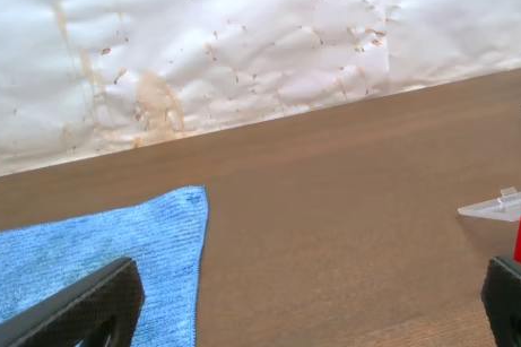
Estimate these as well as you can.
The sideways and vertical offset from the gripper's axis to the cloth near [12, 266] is 12.3 inches to the left and 8.1 inches down.
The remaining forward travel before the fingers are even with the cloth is 7.4 inches.
